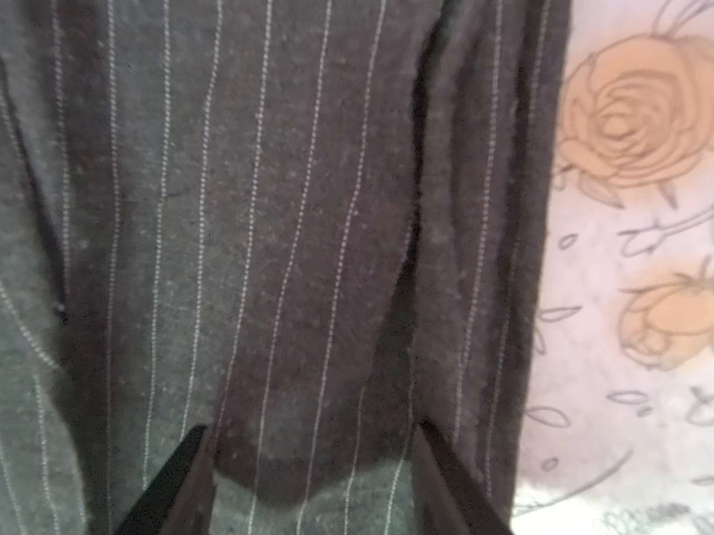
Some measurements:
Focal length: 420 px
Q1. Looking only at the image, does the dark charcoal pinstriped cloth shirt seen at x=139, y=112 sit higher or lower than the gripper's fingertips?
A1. higher

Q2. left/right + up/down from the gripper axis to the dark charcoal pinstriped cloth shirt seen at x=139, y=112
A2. 3.6 cm to the left, then 6.5 cm up

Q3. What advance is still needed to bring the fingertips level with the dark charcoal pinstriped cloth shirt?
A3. 2.7 cm

